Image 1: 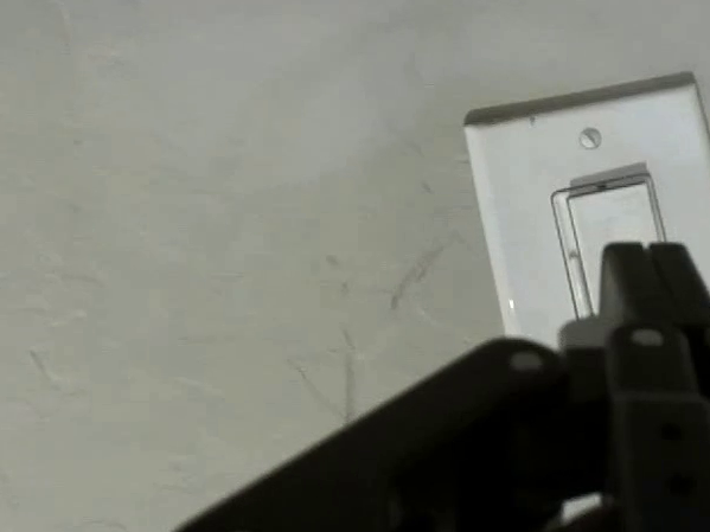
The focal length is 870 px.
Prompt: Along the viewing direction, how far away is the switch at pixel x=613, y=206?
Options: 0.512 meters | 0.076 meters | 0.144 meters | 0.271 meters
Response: 0.271 meters

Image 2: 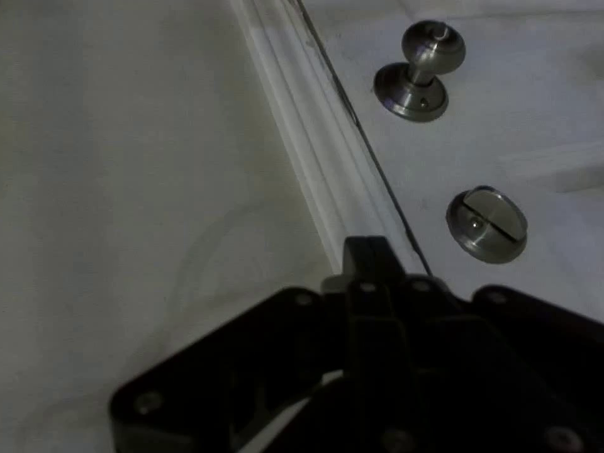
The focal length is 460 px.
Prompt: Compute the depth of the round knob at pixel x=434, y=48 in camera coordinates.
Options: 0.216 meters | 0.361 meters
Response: 0.361 meters

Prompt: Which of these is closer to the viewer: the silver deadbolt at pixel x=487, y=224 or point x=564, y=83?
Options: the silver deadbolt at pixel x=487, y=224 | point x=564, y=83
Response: the silver deadbolt at pixel x=487, y=224

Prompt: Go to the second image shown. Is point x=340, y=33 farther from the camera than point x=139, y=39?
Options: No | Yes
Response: Yes

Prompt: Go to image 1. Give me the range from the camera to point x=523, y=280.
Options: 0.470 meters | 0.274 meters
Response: 0.274 meters

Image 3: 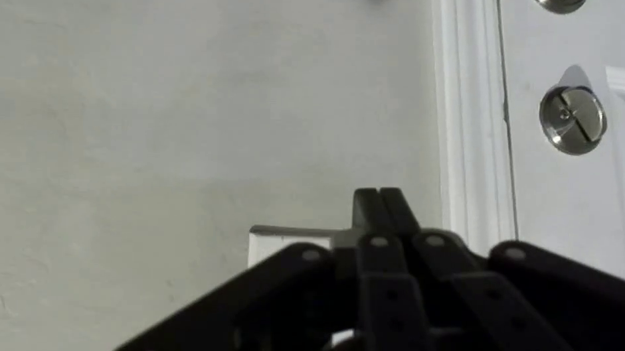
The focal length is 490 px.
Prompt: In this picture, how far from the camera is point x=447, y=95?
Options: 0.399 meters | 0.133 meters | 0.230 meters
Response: 0.399 meters

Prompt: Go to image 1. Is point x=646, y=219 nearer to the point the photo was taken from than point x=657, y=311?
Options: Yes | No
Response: No

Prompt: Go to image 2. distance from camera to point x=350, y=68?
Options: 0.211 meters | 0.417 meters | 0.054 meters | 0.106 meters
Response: 0.417 meters

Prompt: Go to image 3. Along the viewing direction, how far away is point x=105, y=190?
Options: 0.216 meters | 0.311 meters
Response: 0.311 meters

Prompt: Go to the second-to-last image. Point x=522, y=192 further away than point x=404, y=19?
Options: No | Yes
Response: No

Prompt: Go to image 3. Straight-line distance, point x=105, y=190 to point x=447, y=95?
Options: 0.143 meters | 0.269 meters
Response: 0.269 meters

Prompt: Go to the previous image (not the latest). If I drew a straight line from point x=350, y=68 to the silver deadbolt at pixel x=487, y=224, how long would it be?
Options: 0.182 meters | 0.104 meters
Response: 0.182 meters

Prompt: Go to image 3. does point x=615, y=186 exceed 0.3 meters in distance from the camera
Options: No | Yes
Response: Yes

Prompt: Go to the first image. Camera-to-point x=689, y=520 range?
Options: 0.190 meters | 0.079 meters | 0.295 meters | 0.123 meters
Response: 0.079 meters

